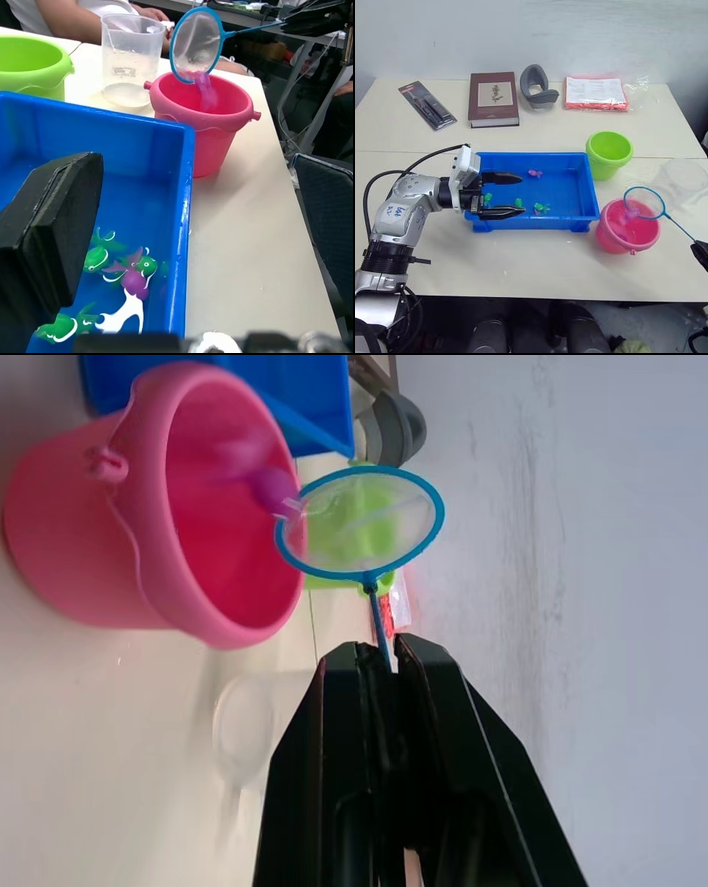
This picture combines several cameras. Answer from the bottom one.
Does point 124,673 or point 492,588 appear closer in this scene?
point 124,673

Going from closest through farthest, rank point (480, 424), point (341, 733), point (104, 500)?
point (341, 733)
point (104, 500)
point (480, 424)

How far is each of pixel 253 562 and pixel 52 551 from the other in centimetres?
8.6

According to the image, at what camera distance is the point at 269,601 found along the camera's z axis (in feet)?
0.693

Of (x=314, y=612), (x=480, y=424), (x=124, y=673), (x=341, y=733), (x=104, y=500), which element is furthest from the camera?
(x=480, y=424)

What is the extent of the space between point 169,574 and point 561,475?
724 mm

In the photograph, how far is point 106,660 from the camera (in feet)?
0.675

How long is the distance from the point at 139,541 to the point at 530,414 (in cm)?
73.4

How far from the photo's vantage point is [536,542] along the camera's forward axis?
740 millimetres

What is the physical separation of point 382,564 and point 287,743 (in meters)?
0.121

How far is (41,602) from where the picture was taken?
175mm

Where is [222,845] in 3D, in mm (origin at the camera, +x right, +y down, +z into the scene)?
(-85, 146, 275)

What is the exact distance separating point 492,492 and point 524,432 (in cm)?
10.6

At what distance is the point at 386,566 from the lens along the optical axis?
17.8 centimetres

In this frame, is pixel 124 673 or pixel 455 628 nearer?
pixel 124 673

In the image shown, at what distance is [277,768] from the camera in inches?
2.47

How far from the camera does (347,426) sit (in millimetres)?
362

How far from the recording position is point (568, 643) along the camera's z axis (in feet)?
2.461

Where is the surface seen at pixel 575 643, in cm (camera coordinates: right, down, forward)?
(38.0, 4.6, 74.6)

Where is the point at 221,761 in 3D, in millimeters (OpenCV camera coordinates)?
(-87, 95, 281)

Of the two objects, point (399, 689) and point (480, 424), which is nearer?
point (399, 689)

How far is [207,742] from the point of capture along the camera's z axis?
10.69 inches

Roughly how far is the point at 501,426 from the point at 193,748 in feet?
2.293
